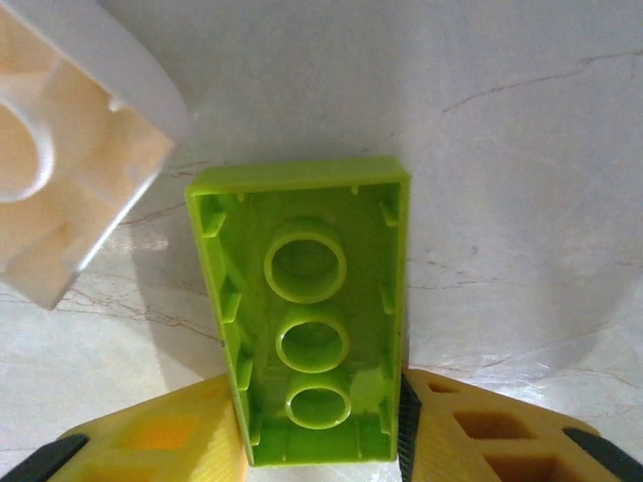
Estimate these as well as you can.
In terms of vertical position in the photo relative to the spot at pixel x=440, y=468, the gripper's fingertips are further up.
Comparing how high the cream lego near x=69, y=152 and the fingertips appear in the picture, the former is higher.
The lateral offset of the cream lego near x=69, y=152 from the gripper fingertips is 0.03 metres left.
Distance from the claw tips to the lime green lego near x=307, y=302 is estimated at 0.03 metres.
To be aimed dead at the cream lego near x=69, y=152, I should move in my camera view up.
